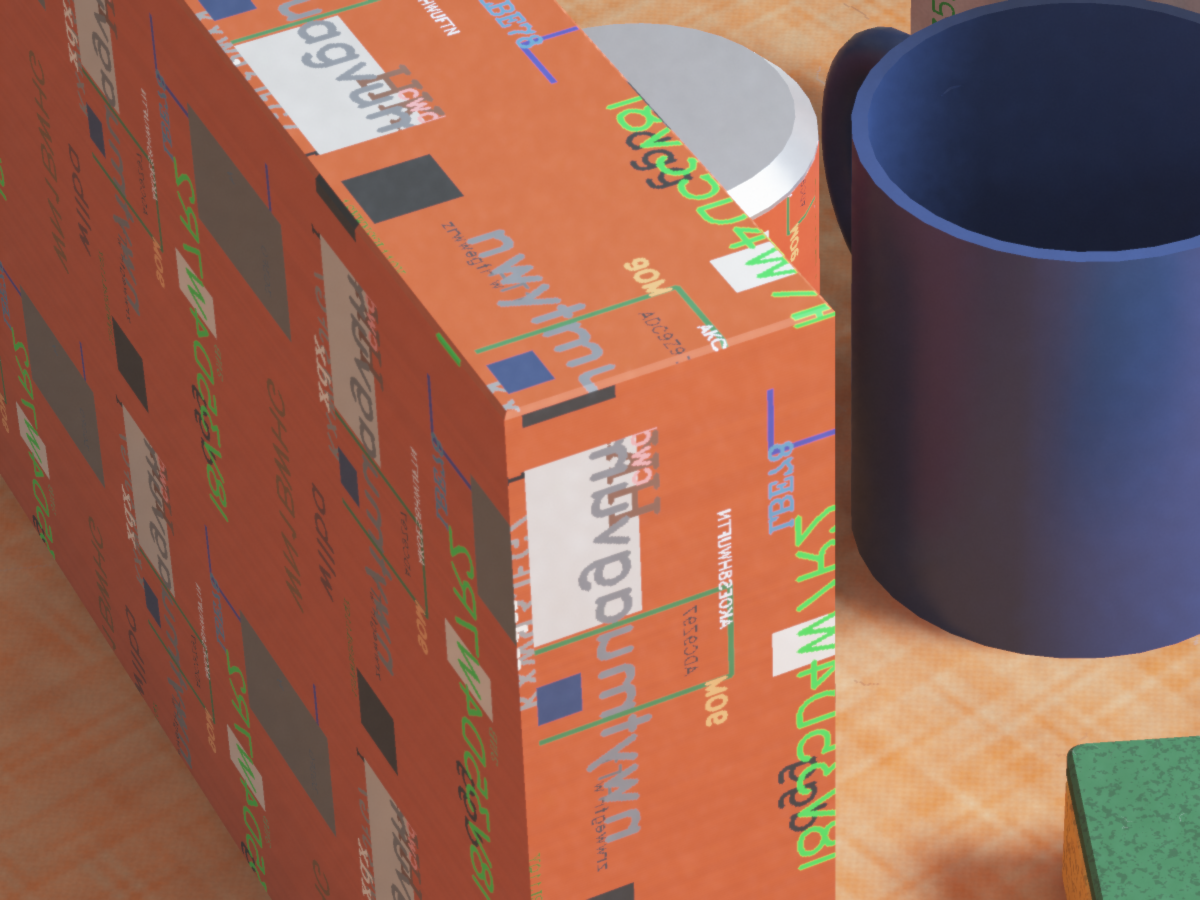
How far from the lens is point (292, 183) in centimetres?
72.3

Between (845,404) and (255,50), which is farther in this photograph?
(845,404)

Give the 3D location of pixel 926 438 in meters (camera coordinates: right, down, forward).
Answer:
(0.061, -0.002, 0.898)

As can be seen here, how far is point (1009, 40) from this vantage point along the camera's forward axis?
92.5 centimetres

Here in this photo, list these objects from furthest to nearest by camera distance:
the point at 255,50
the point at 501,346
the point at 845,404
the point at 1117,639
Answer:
1. the point at 845,404
2. the point at 1117,639
3. the point at 255,50
4. the point at 501,346

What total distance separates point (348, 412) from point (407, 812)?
7.5 centimetres

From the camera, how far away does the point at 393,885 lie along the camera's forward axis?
0.792 metres

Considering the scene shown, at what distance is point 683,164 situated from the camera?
0.710 metres

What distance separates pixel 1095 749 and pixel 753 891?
12.3 cm

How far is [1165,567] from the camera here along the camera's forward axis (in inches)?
35.63

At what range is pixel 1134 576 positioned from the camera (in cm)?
90.4

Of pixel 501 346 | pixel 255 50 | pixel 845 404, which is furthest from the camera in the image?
pixel 845 404

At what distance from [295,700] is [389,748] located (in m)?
0.048

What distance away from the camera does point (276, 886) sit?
86.4 centimetres

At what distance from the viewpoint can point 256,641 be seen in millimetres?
824

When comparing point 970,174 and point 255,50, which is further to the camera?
point 970,174

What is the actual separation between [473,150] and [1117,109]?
0.252 meters

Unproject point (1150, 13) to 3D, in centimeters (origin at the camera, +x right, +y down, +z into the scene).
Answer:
(10.5, -8.4, 91.9)

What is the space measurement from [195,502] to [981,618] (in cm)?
16.7

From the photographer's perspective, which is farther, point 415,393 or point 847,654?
point 847,654

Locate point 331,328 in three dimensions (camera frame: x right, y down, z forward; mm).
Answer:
(-41, -18, 727)

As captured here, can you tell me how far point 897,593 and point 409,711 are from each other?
0.651 feet

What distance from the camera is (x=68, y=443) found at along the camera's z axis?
907 mm
